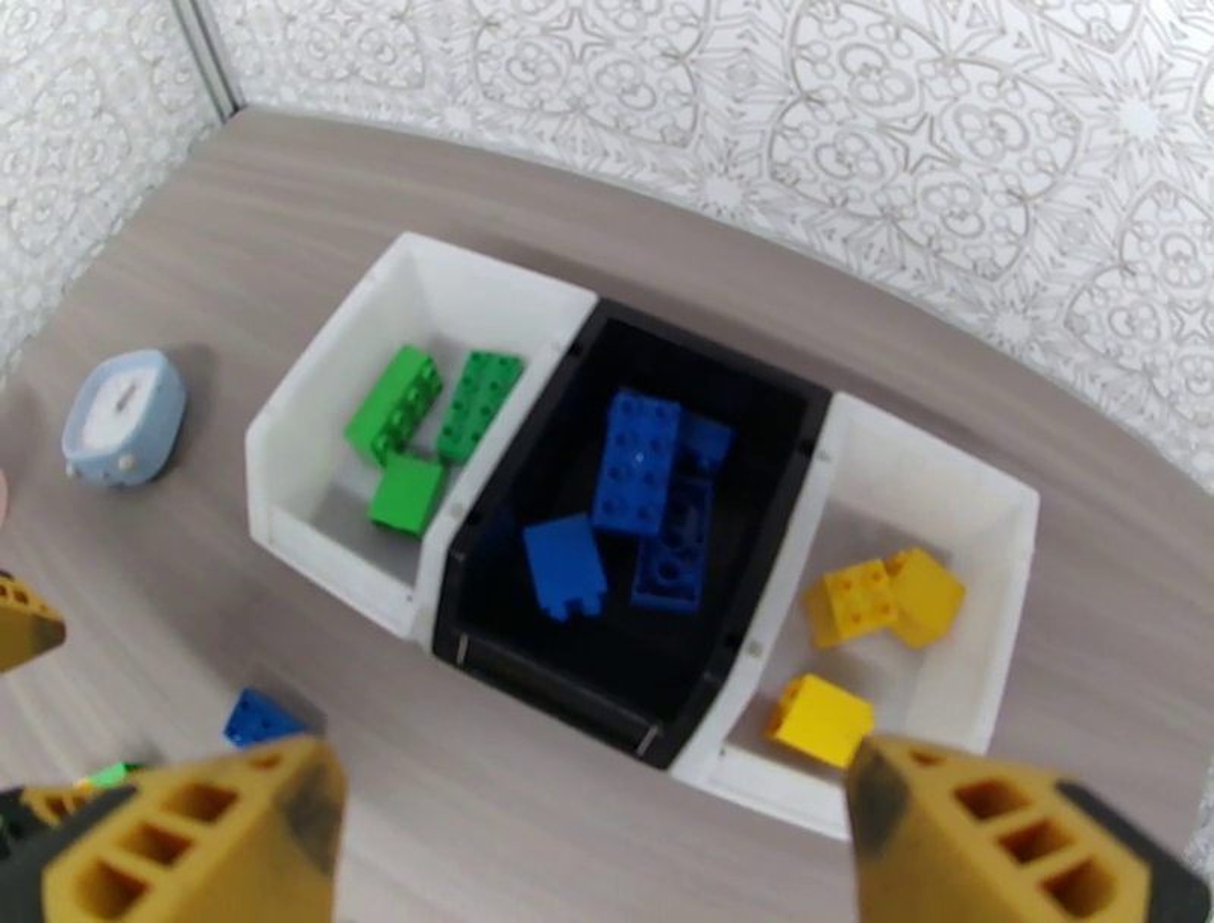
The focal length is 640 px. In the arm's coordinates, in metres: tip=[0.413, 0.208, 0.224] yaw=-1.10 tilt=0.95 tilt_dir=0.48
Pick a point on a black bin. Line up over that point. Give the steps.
Black bin: at (607, 715)
Where the gripper would land: (619, 770)
Error right in the picture ≈ -0.005 m
Error up in the picture ≈ 0.025 m
Picture right, in the arm's axes = (cos(yaw), sin(yaw)) = (cos(-1.10), sin(-1.10)) = (0.454, -0.891)
Picture up, in the arm's axes = (-sin(yaw), cos(yaw)) = (0.891, 0.454)
Move = error right × picture right + error up × picture up = -0.005 × (0.454, -0.891) + 0.025 × (0.891, 0.454) = (0.020, 0.016) m
Target = tip + move = (0.413, 0.208) + (0.020, 0.016) = (0.433, 0.224) m
Length of the move = √(0.020² + 0.016²) = 0.026 m
Lined up already (within 0.02 m)? 0.026 ≥ 0.02, so no
